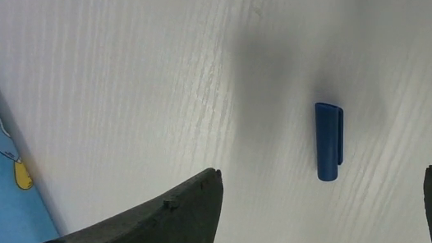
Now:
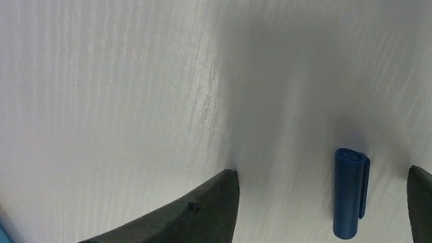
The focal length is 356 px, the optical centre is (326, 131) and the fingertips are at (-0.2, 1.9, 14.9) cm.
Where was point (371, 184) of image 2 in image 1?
[347, 133]
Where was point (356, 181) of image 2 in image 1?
[334, 129]
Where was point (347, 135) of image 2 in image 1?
[324, 92]
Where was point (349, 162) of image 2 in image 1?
[326, 111]
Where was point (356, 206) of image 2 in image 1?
[335, 150]
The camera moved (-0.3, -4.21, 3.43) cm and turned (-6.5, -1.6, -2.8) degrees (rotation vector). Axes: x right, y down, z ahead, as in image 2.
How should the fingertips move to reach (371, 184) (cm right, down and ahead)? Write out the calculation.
Same point in image 1: (347, 133)
Lens distortion: small
Without the rotation = (347, 133) rotated by (6.5, 1.6, 2.8) degrees = (358, 94)
Shift in y = 94 - 184 = -90 px
Pixels from centre = 94 - 131 = -37 px
Depth = (focal length * move down - pixels from centre * move ahead) / shift = (356 * (-4.21) - (-37) * 3.43) / (-90) = (-1498.76 - (-126.91)) / (-90) = -1371.85 / (-90) = 15.2 cm
Right of the camera = (x - centre x) * depth / focal length = (371 - 326) * 15.2 / 356 = 1.9 cm
Down from the camera = (y - centre y) * depth / focal length = (184 - 131) * 15.2 / 356 = 2.3 cm
From the fingertips = (right, down, depth) - fingertips = (1.9, 2.3, 15.2) - (-0.2, 1.9, 14.9) = (2.1, 0.4, 0.3) cm
Between the fingers? maybe
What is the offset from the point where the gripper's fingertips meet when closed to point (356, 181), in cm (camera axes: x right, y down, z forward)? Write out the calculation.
Same point in image 1: (334, 129)
Lens distortion: small
Without the rotation = (334, 129) rotated by (6.5, 1.6, 2.8) degrees = (345, 89)
Shift in y = 89 - 181 = -92 px
Pixels from centre = 89 - 131 = -42 px
Depth = (focal length * move down - pixels from centre * move ahead) / shift = (356 * (-4.21) - (-42) * 3.43) / (-92) = (-1498.76 - (-144.06)) / (-92) = -1354.7 / (-92) = 14.7 cm
Right of the camera = (x - centre x) * depth / focal length = (356 - 326) * 14.7 / 356 = 1.2 cm
Down from the camera = (y - centre y) * depth / focal length = (181 - 131) * 14.7 / 356 = 2.1 cm
From the fingertips = (right, down, depth) - fingertips = (1.2, 2.1, 14.7) - (-0.2, 1.9, 14.9) = (1.4, 0.2, -0.2) cm
Between the fingers? yes
